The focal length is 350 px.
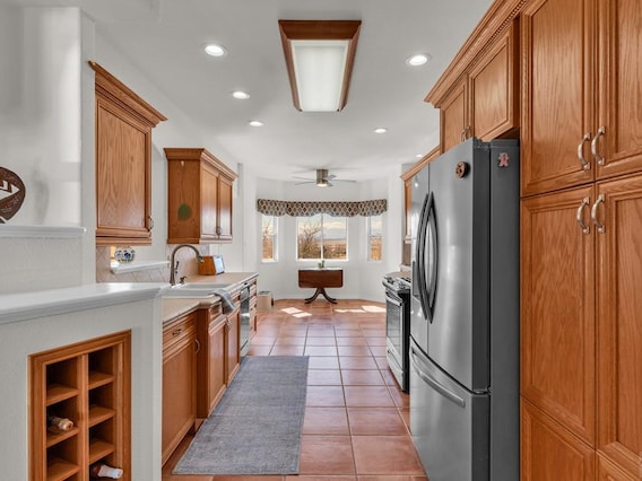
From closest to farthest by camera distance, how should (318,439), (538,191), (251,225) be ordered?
(538,191) < (318,439) < (251,225)

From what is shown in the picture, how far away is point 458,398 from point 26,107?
2363 mm

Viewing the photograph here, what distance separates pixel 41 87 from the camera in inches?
65.8

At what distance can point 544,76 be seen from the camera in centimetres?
126

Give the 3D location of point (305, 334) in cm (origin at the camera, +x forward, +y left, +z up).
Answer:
(488, 21, -130)

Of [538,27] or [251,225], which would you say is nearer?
[538,27]

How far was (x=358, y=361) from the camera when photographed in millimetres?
3811

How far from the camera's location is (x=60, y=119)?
167cm

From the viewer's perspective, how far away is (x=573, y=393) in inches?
43.4

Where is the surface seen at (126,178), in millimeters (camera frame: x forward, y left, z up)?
(2024, 1113, 352)

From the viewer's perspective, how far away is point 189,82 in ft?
9.49

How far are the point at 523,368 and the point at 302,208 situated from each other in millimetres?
6350

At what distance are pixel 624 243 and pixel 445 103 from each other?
1.61 metres

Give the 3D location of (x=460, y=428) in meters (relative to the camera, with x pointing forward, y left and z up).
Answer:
(1.50, -0.59, -0.80)

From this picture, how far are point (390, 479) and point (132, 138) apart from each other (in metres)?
2.43

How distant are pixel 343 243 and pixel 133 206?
5.90 meters

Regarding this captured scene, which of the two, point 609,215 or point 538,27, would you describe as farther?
point 538,27

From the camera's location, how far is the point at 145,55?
2.47 meters

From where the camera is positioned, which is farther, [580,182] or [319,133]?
[319,133]

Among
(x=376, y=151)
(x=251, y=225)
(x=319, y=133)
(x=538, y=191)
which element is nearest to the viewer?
(x=538, y=191)

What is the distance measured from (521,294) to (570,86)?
75 centimetres

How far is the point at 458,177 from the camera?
1518 mm

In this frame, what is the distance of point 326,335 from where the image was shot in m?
4.82
